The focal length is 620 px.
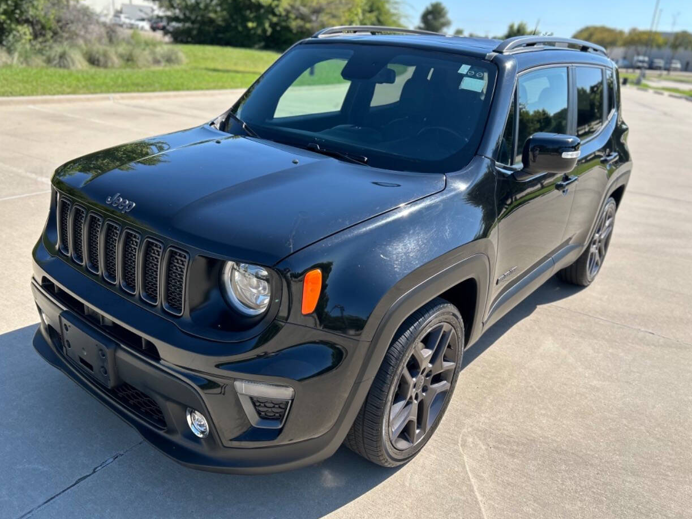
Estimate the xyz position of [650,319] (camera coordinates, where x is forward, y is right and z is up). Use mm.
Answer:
(4836, 2355, -464)

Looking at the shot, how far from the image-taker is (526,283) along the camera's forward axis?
3.77 metres

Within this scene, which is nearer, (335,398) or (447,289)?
(335,398)

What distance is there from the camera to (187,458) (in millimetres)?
2275

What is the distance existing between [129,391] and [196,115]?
9.87m

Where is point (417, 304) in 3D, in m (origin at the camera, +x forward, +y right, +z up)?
(2.50, 0.29, -0.18)

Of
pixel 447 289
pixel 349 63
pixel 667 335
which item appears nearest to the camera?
pixel 447 289

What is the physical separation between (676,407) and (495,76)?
86.2 inches

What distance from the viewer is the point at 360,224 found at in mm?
2357

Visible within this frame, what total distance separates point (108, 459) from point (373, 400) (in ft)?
3.99

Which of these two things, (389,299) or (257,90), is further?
(257,90)

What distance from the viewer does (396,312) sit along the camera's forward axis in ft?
7.82

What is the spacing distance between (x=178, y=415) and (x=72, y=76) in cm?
1352

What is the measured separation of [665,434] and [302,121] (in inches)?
104

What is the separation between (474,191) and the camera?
2892 millimetres

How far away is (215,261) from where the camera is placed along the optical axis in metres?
2.21

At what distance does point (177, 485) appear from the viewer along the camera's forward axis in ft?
8.66

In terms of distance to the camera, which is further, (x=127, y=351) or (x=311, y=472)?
(x=311, y=472)

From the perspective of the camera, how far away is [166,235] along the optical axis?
7.36 ft

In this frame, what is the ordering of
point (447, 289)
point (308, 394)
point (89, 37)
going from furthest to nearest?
1. point (89, 37)
2. point (447, 289)
3. point (308, 394)

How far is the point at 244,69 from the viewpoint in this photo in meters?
22.0

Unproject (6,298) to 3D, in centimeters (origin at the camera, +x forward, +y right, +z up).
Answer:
(398, -218, -25)

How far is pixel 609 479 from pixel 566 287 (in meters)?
2.60
